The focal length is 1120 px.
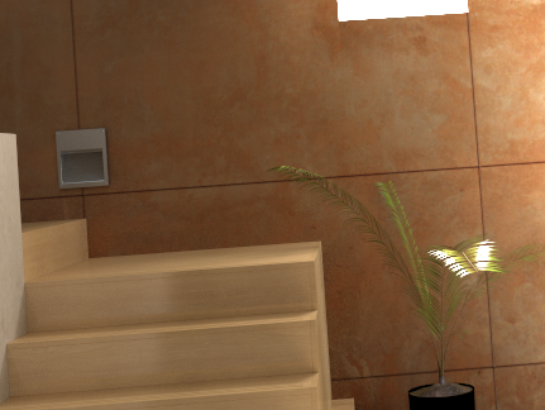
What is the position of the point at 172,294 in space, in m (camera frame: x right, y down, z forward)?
(-0.36, 0.32, 4.20)

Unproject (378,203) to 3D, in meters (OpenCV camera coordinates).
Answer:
(0.49, -0.01, 5.13)

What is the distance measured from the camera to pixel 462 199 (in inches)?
201

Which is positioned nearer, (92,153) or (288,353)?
(288,353)

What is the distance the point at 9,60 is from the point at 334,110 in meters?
1.49

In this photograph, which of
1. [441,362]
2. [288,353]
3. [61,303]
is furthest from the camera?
[441,362]

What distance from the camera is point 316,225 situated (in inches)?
203

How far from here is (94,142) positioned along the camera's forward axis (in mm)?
5189

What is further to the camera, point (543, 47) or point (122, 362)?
point (543, 47)

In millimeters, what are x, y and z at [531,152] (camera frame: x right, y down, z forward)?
(1190, -238, 5072)

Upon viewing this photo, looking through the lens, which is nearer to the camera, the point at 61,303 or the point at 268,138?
the point at 61,303

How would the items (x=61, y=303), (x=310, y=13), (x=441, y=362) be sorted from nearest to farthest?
(x=61, y=303) < (x=441, y=362) < (x=310, y=13)

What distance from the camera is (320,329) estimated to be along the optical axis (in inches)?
171

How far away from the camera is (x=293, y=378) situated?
3.84 m

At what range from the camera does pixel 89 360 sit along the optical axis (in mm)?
3974

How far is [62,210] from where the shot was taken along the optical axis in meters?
5.23

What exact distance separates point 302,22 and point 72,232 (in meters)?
1.38

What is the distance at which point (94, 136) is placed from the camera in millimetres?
5187

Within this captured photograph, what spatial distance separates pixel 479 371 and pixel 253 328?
1.60m

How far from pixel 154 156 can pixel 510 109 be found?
164 cm

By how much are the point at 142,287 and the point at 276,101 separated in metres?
1.31

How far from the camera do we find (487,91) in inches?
200

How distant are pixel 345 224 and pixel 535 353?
3.45 feet
